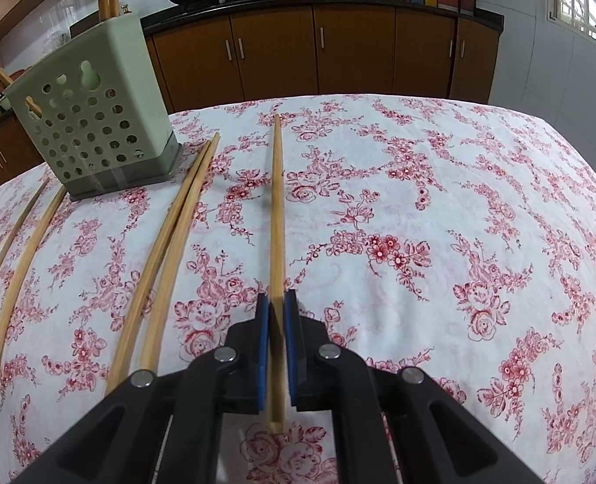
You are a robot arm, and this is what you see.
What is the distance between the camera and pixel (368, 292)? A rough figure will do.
About 5 in.
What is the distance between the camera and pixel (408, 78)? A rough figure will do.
About 47 in.
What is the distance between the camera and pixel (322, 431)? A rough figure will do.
About 4 in.
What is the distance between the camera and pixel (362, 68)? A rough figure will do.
About 45 in.
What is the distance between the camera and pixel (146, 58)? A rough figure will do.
About 6 in.
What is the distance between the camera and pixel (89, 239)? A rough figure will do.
About 7 in.
